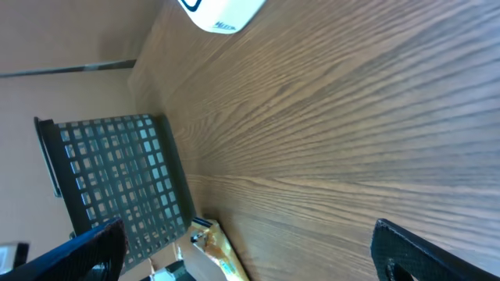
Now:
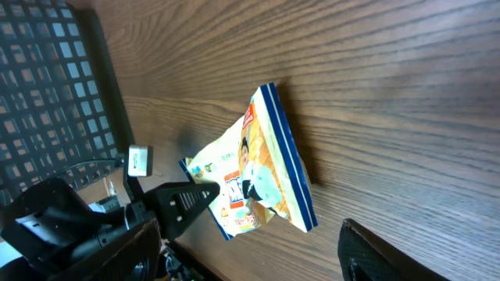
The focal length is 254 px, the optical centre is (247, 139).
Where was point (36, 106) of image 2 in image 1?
[128, 188]
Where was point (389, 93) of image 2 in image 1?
[346, 168]
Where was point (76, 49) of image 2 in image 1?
[154, 145]
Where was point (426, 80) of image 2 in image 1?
[363, 160]
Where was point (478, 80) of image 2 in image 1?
[389, 159]
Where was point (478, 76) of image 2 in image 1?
[388, 157]
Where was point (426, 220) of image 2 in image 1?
hidden
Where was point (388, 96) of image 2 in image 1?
[346, 170]
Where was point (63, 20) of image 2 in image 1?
[146, 127]
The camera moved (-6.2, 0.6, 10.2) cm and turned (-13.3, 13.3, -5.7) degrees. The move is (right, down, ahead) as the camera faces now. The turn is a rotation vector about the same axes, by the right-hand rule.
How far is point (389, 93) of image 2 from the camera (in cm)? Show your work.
Match in image 1: (346, 168)
Lens distortion: small
With the camera's turn undone = (346, 168) rotated by (13.3, -13.3, 5.7) degrees = (282, 115)
Disparity in x = 282 - 389 = -107 px
Pixels from centre = 282 - 247 = 35 px
Depth = (focal length · move right - pixels from centre · move ahead) / disparity = (254 · (-6.2) - 35 · 10.2) / (-107) = (-1574.8 - 357) / (-107) = -1931.8 / (-107) = 18.1 cm
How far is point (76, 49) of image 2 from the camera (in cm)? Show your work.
Match in image 1: (154, 145)
Lens distortion: small
With the camera's turn undone = (154, 145) rotated by (13.3, -13.3, 5.7) degrees = (78, 68)
Disparity in y = 68 - 49 = 19 px
Pixels from centre = 68 - 139 = -71 px
Depth = (focal length · move down - pixels from centre · move ahead) / disparity = (254 · 0.6 - (-71) · 10.2) / 19 = (152.4 - (-724.2)) / 19 = 876.6 / 19 = 46.1 cm
